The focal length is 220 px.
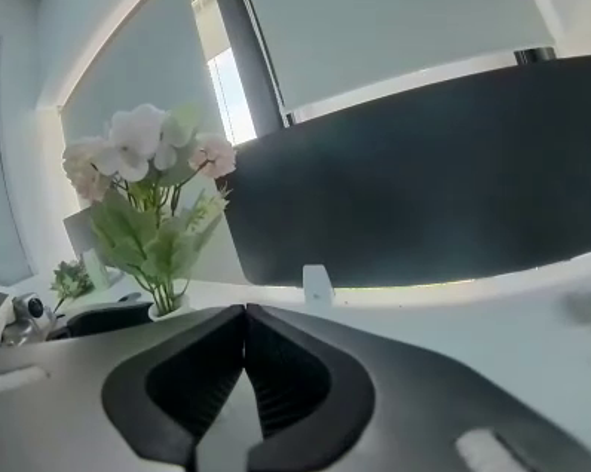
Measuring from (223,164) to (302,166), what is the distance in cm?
12.0

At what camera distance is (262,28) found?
0.41 meters

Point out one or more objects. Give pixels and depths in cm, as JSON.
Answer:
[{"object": "pink flowers", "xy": [147, 175], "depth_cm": 12.5}]

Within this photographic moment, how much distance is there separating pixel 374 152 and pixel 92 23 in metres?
1.11

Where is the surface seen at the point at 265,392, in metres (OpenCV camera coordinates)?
(-0.011, 0.070, 0.091)

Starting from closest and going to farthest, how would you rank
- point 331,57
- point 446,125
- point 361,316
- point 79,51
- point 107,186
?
1. point 107,186
2. point 446,125
3. point 361,316
4. point 331,57
5. point 79,51

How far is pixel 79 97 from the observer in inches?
25.99

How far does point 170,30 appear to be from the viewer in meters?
0.42

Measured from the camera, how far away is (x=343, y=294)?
1.105 feet

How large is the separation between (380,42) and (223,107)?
1.341 ft

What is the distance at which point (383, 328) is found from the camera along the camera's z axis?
26.4 centimetres

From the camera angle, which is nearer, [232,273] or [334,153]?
[334,153]

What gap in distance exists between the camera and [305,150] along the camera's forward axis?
26.3cm

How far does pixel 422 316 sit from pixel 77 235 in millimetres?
1201

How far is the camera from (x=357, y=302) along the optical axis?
324 millimetres

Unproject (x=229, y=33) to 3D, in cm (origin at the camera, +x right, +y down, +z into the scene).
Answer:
(-17.0, -58.6, 46.7)

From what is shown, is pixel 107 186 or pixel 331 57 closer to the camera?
pixel 107 186

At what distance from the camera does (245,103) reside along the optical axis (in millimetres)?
546
